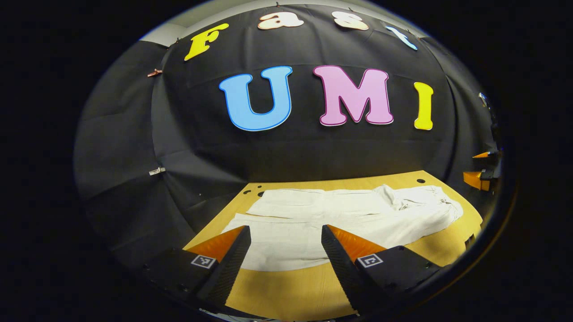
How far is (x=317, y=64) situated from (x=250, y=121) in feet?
1.377

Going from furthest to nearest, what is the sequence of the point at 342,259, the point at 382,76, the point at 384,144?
1. the point at 384,144
2. the point at 382,76
3. the point at 342,259

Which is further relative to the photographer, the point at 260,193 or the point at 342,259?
the point at 260,193

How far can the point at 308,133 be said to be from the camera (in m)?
0.612

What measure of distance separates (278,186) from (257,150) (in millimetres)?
256

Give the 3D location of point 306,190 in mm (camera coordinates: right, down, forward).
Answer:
(99, 148, 676)

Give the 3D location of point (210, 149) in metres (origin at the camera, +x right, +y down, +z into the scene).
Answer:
(-0.419, -0.093, 0.716)

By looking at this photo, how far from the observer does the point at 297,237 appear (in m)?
0.383

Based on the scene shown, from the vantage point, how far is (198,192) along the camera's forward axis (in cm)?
75.6

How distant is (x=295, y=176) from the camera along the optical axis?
75.6cm

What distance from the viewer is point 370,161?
64.0cm

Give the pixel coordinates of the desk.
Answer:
(286,290)

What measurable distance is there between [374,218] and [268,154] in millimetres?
559

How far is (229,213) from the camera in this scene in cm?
56.2

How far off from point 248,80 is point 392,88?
66.3cm

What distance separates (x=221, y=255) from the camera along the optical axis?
0.078 metres

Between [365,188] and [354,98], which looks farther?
[365,188]

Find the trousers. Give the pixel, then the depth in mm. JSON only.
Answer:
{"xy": [340, 214], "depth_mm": 453}

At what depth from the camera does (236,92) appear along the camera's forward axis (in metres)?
0.548
